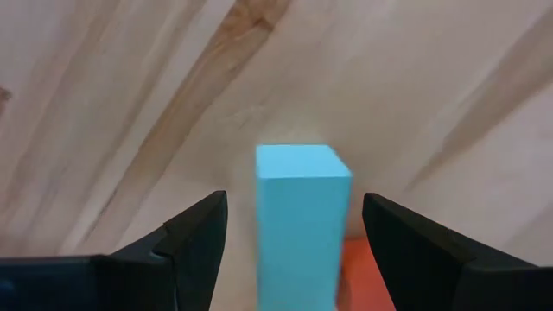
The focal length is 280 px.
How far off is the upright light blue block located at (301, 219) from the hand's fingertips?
Around 0.8 inches, I'd say.

